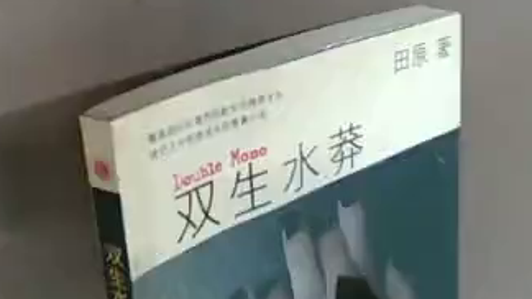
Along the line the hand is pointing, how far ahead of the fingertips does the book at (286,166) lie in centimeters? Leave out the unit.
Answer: 6.5
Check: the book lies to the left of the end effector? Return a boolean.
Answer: False
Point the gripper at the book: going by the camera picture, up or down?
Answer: up
